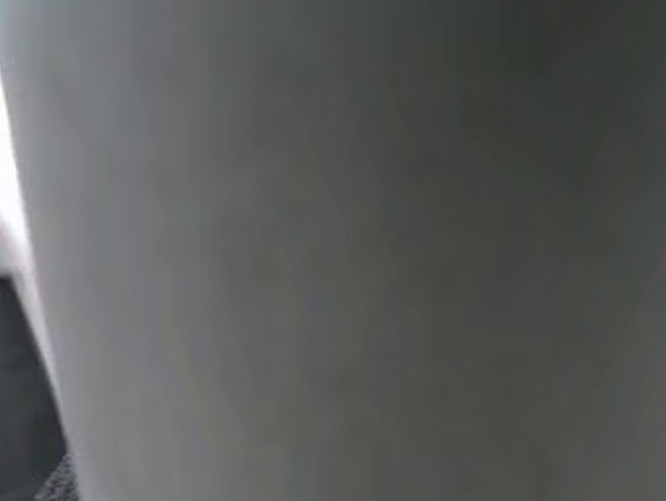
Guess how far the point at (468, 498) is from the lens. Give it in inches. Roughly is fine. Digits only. 2
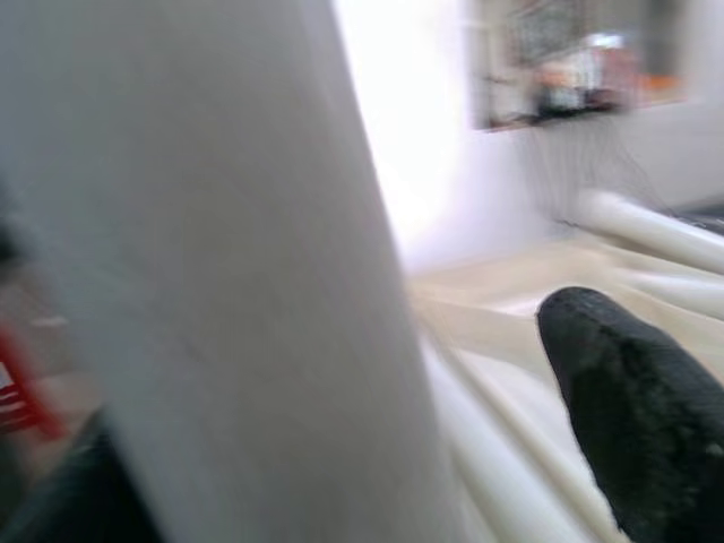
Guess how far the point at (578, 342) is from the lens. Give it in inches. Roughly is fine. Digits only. 3
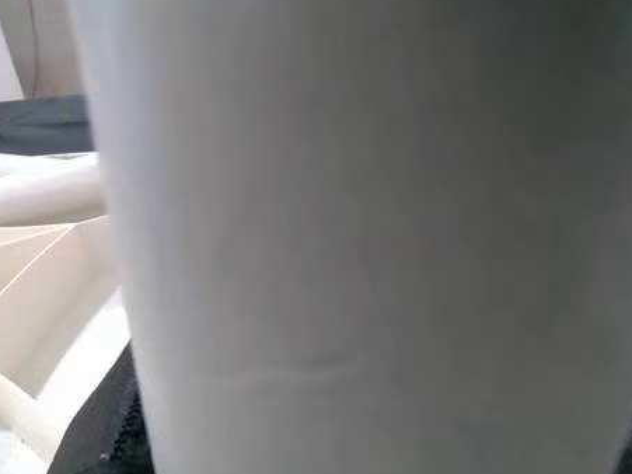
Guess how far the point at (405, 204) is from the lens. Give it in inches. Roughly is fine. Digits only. 2
